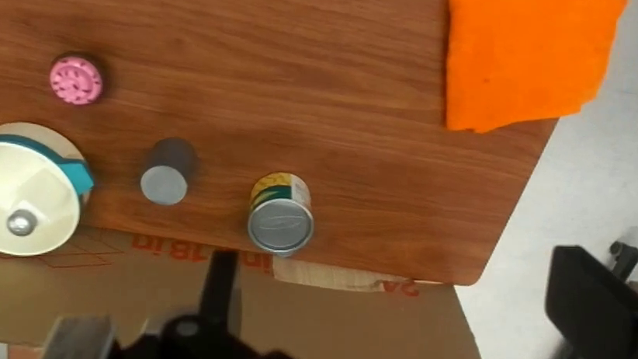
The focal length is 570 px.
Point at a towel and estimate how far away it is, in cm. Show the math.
Position in the image: (532, 40)
Endpoints: (446, 57), (616, 22)
Size in the image = √((616 − 446)² + (57 − 22)²) = 174 px
True size ≈ 15.5 cm
Depth = focal length × true size ÷ size in the image = 570 × 15.5 ÷ 174 = 50.8 cm
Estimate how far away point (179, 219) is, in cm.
63.5
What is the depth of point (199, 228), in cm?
64.1
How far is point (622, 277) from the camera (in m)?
1.605
